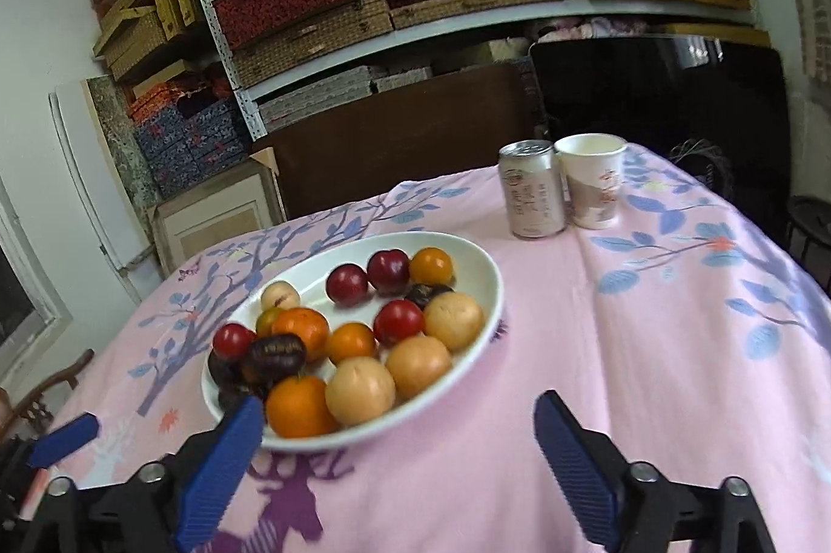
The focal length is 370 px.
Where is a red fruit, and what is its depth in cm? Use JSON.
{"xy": [399, 320], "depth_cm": 24.4}
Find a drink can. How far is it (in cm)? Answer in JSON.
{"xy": [527, 170], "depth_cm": 32.4}
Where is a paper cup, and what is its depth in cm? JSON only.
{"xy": [591, 159], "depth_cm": 29.2}
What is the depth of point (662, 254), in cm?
26.5
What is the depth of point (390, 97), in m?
1.014
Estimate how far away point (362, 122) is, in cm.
106.3
